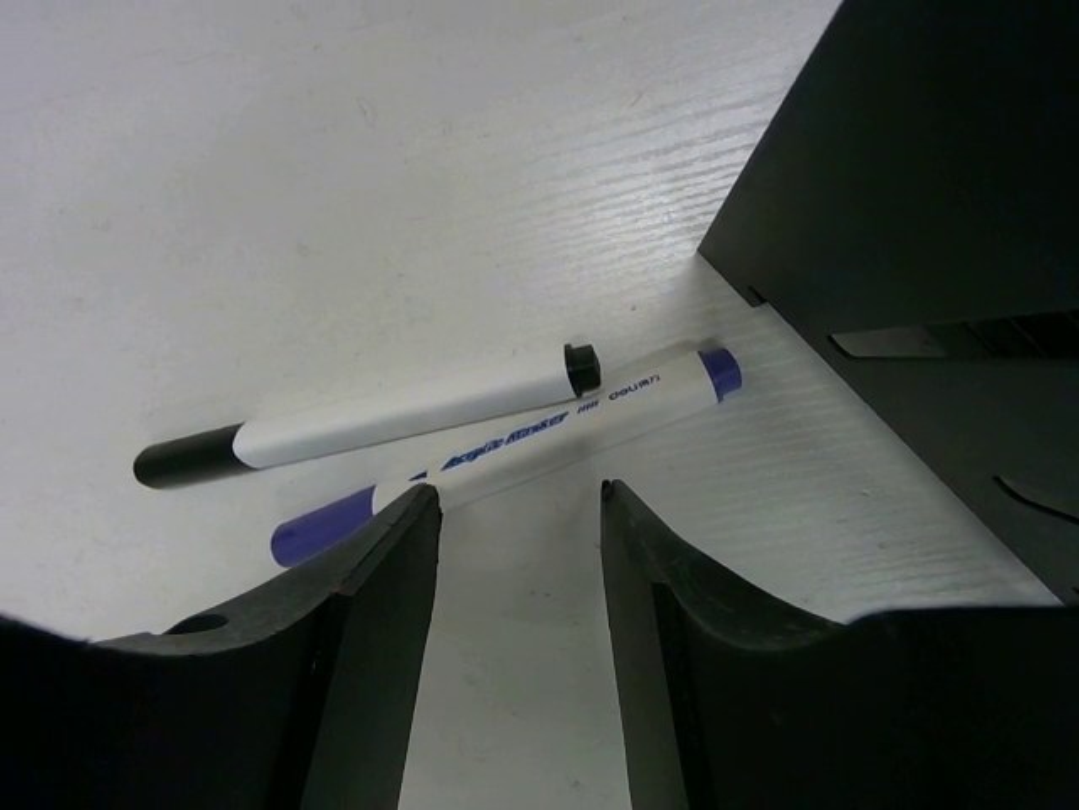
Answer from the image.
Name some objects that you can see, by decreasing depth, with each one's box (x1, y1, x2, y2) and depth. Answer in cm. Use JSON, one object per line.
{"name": "blue whiteboard marker", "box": [271, 348, 742, 567], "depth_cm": 16.0}
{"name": "black whiteboard marker", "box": [133, 344, 602, 488], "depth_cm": 15.3}

